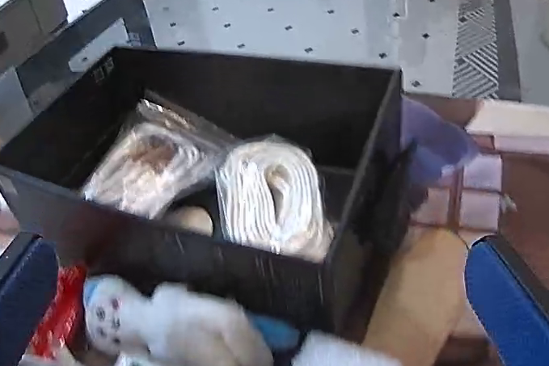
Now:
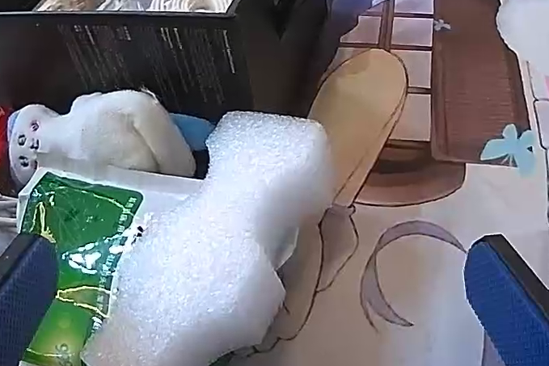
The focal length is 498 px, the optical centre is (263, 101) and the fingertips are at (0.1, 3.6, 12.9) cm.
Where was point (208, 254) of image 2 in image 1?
out of view
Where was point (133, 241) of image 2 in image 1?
out of view
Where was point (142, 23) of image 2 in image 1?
[236, 249]
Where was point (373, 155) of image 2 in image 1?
[435, 352]
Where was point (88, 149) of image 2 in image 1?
[175, 351]
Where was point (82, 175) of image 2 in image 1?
out of view
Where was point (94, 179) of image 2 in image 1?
out of view
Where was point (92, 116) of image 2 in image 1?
[180, 323]
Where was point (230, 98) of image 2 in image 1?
[314, 319]
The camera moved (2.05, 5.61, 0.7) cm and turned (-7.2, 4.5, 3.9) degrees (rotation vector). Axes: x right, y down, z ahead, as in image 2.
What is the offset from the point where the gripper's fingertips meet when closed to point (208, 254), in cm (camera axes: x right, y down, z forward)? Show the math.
In image 1: out of view, so can't triangulate
Estimated depth ≈ 12.0 cm
Right of the camera = (x − centre x) × depth ÷ focal length = (208 − 263) × 12.0 ÷ 498 = -1.3 cm
Down from the camera = (y − centre y) × depth ÷ focal length = (254 − 101) × 12.0 ÷ 498 = 3.7 cm
From the fingertips = (right, down, depth) − fingertips = (-1.3, 3.7, 12.0) − (0.1, 3.6, 12.9) = (-1.4, 0.1, -0.9) cm
Between the fingers? yes
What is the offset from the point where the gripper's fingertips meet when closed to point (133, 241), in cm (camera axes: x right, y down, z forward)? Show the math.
In image 1: out of view, so can't triangulate
Estimated depth ≈ 14.4 cm
Right of the camera ≈ -3.9 cm
Down from the camera ≈ 4.3 cm
From the fingertips = (right, down, depth) − fingertips = (-3.9, 4.3, 14.4) − (0.1, 3.6, 12.9) = (-4.0, 0.7, 1.5) cm
Between the fingers? maybe
